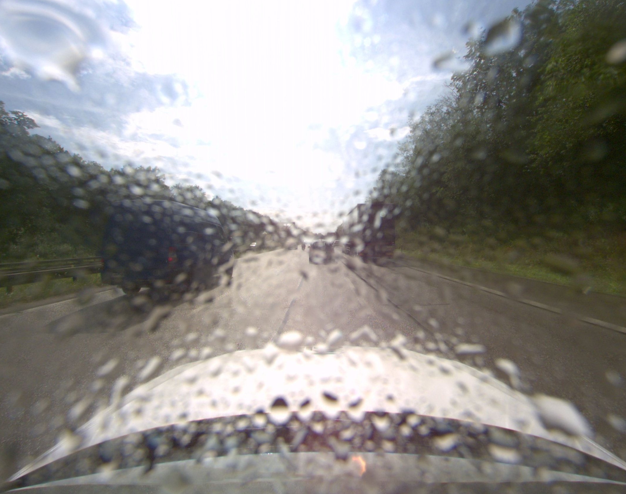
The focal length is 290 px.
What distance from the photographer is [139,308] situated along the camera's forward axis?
6.63 meters

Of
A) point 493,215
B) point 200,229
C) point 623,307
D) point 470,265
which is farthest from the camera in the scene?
point 493,215

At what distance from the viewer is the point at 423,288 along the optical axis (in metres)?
8.62

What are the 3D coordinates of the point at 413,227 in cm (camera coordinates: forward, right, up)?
(4419, 1560, 293)

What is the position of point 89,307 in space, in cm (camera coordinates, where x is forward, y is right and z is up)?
(675, -518, -138)

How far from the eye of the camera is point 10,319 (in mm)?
5816

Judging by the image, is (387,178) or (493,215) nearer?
(493,215)

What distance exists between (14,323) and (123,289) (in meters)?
1.82

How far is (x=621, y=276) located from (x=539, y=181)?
33.7ft

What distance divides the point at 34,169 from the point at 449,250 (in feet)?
153

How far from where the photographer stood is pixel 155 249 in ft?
22.1

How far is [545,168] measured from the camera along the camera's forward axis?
17767mm

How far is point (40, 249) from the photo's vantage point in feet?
112

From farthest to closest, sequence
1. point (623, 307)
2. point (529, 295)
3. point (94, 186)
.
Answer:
point (94, 186) > point (529, 295) > point (623, 307)

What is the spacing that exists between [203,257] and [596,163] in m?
22.6

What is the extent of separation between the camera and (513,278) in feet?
33.8

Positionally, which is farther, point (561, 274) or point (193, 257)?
point (561, 274)

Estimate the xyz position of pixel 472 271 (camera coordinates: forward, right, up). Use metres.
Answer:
(13.05, 7.27, -1.08)

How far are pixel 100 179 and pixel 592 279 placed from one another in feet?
217

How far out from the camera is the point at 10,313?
6.63 metres

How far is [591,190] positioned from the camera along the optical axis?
1622cm

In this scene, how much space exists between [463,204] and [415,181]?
31.3ft

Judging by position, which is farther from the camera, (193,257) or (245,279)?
(245,279)
